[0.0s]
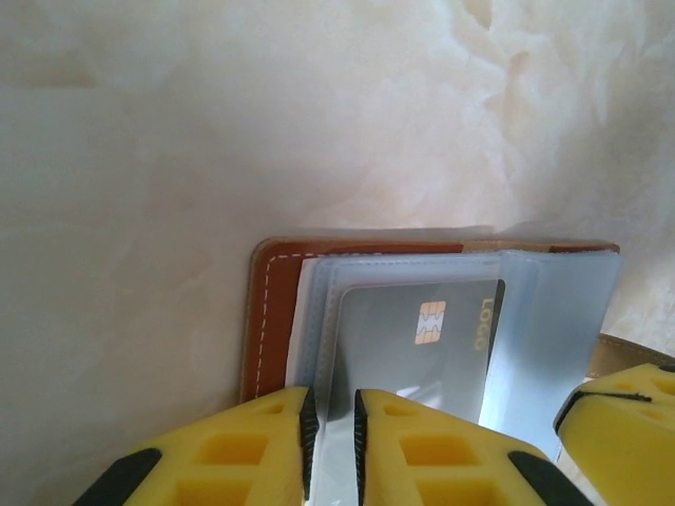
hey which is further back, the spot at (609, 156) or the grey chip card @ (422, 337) The spot at (609, 156)
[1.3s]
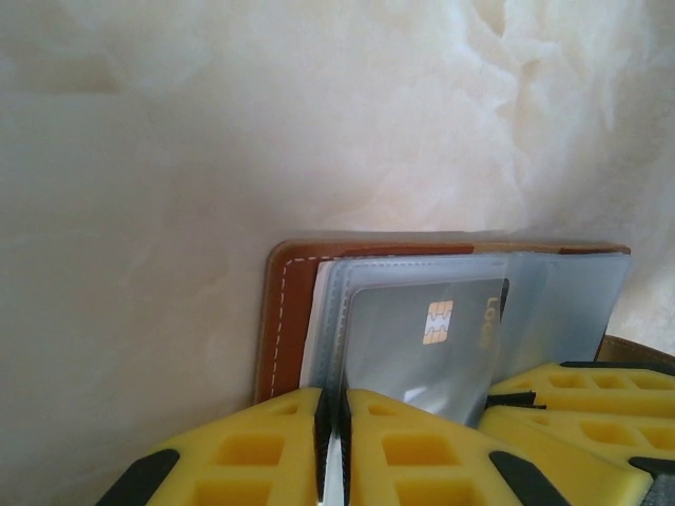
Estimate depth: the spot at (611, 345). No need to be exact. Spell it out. Seventeen centimetres
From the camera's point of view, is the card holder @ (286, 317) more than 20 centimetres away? No
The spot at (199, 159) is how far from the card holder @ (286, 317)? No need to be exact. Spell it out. Three centimetres
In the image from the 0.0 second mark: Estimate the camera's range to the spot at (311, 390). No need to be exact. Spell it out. Nine centimetres
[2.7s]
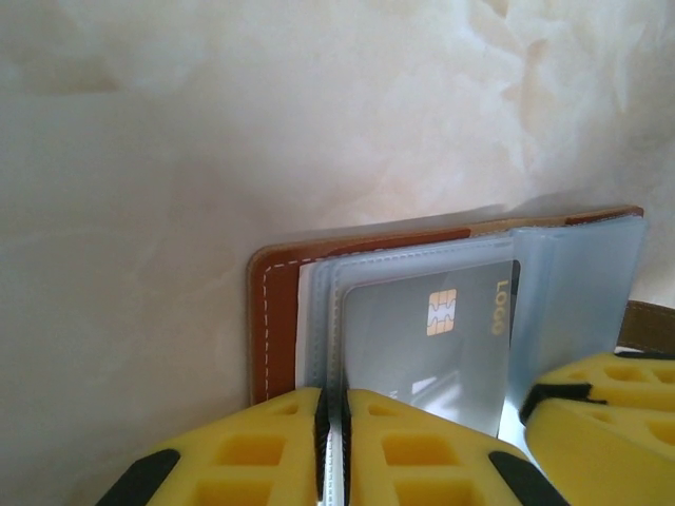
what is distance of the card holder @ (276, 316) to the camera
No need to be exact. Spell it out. Eight centimetres
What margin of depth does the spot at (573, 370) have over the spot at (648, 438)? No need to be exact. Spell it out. Three centimetres
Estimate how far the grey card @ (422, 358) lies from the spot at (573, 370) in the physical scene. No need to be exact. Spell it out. Six centimetres
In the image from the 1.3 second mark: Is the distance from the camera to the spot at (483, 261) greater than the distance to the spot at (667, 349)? No
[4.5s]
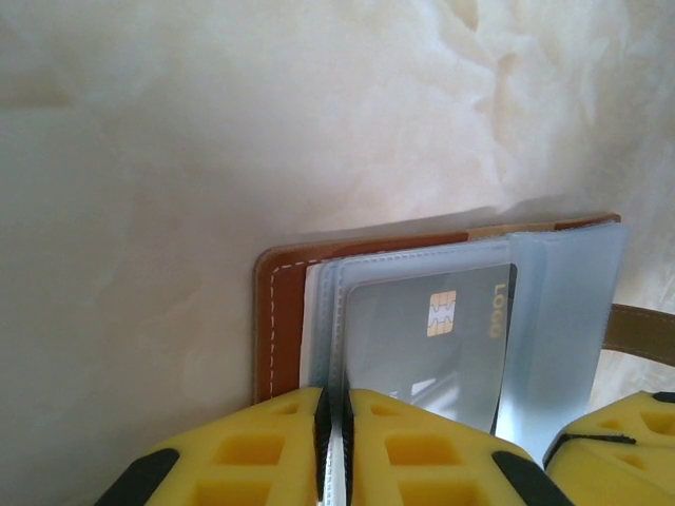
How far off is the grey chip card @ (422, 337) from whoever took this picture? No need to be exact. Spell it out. Ten centimetres
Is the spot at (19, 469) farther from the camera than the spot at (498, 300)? No
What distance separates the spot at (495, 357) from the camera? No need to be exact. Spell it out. Twelve centimetres
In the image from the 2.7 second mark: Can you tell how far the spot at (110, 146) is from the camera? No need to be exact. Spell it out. Six centimetres
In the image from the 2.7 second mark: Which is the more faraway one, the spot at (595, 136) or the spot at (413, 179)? The spot at (595, 136)
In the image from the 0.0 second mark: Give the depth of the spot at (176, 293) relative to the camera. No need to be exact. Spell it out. Eight centimetres
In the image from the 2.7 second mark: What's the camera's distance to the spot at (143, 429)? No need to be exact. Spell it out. Eight centimetres
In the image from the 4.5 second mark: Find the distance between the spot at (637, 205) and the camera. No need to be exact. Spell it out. Eighteen centimetres
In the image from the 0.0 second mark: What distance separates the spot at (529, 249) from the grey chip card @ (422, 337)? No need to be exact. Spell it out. Five centimetres
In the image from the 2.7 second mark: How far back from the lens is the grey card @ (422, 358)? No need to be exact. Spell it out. Ten centimetres
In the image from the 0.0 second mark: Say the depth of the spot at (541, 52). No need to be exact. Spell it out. Eleven centimetres
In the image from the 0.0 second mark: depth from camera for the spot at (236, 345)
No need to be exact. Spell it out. Nine centimetres
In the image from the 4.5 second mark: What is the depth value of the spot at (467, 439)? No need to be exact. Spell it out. Seven centimetres
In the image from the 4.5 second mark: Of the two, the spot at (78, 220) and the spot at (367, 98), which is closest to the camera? The spot at (78, 220)
